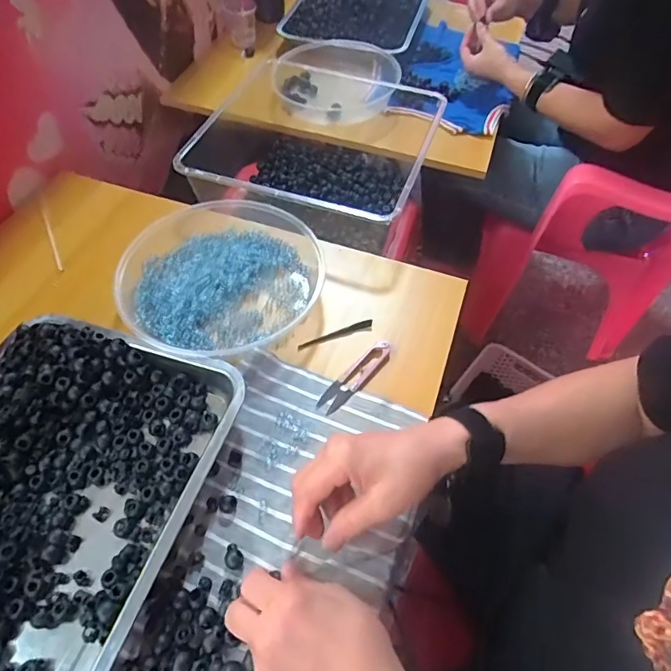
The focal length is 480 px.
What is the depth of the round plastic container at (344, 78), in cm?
88.0
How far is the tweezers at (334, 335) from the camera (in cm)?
54.1
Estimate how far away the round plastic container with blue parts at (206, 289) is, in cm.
55.9
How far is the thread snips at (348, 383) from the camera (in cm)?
50.7
